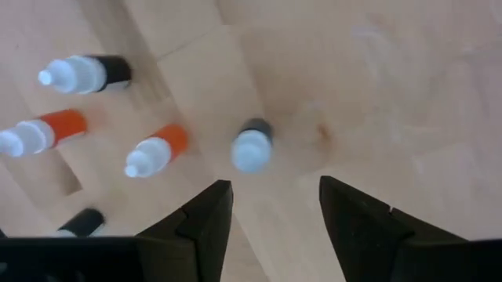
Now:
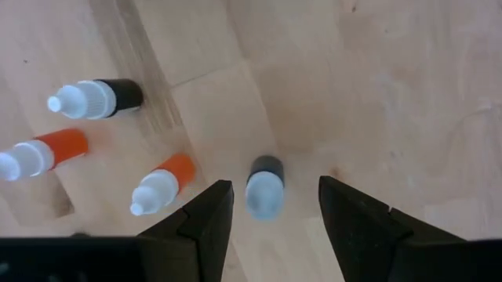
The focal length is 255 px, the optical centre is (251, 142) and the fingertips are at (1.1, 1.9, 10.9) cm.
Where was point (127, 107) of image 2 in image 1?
[116, 81]
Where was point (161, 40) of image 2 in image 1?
[143, 12]
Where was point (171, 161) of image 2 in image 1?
[164, 131]
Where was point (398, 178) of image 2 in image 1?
[383, 131]
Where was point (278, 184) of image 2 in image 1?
[265, 142]
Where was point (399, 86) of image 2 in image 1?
[380, 38]
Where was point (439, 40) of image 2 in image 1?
out of view
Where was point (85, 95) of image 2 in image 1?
[74, 67]
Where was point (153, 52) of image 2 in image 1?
[136, 25]
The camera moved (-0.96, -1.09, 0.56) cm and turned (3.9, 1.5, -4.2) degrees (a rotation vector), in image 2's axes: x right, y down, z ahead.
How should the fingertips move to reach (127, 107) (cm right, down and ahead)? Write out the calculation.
In image 1: (116, 81)
Lens distortion: small
Corrected for the turn = (116, 81) rotated by (-3.9, -1.5, 4.2) degrees = (114, 88)
Parallax in y = 88 − 107 = -19 px
Pixels from centre = 88 − 142 = -54 px
Depth = (focal length × move down − pixels from centre × move ahead) / parallax = (255 × (-1.09) − (-54) × 0.56) / (-19) = (-277.95 − (-30.24)) / (-19) = -247.71 / (-19) = 13.0 cm
Right of the camera = (x − centre x) × depth / focal length = (127 − 251) × 13.0 / 255 = -6.3 cm
Down from the camera = (y − centre y) × depth / focal length = (107 − 142) × 13.0 / 255 = -1.8 cm
Offset = (right, down, depth) − fingertips = (-6.3, -1.8, 13.0) − (1.1, 1.9, 10.9) = (-7.4, -3.7, 2.1) cm
Between the fingers? no
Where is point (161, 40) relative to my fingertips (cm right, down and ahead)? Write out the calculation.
In image 1: (143, 12)
Lens distortion: small
Corrected for the turn = (143, 12) rotated by (-3.9, -1.5, 4.2) degrees = (148, 24)
Parallax in y = 24 − 40 = -16 px
Pixels from centre = 24 − 142 = -118 px
Depth = (focal length × move down − pixels from centre × move ahead) / parallax = (255 × (-1.09) − (-118) × 0.56) / (-16) = (-277.95 − (-66.08)) / (-16) = -211.87 / (-16) = 13.2 cm
Right of the camera = (x − centre x) × depth / focal length = (161 − 251) × 13.2 / 255 = -4.7 cm
Down from the camera = (y − centre y) × depth / focal length = (40 − 142) × 13.2 / 255 = -5.3 cm
Offset = (right, down, depth) − fingertips = (-4.7, -5.3, 13.2) − (1.1, 1.9, 10.9) = (-5.8, -7.2, 2.3) cm
Between the fingers? no
